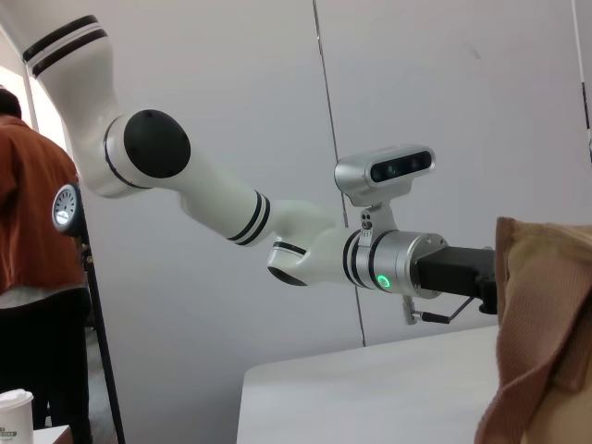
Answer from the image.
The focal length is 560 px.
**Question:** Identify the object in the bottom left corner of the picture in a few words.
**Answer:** A white paper cup

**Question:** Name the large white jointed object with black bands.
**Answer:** A robot arm

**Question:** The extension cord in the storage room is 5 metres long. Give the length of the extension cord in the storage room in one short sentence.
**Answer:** The extension cord is 5 metres long.

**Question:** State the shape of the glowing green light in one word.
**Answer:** Ring

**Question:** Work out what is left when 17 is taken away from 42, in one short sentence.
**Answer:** Taking 17 away from 42 leaves 25.

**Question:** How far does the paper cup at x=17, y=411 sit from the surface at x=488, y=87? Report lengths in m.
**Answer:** 1.080 metres

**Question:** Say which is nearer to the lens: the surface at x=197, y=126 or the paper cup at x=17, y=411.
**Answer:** the surface at x=197, y=126

